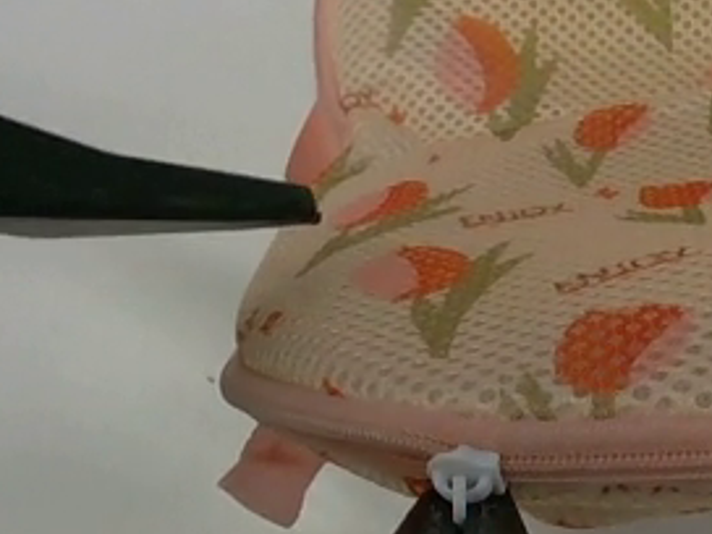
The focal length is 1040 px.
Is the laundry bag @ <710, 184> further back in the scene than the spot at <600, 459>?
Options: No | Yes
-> Yes
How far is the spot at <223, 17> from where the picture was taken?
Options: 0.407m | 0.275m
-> 0.407m
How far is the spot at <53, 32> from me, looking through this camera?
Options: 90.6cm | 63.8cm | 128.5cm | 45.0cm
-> 45.0cm
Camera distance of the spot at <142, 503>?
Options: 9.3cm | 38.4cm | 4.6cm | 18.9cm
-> 38.4cm
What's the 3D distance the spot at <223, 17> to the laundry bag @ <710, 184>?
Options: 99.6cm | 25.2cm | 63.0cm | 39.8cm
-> 25.2cm
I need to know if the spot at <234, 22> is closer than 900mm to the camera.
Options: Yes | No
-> Yes
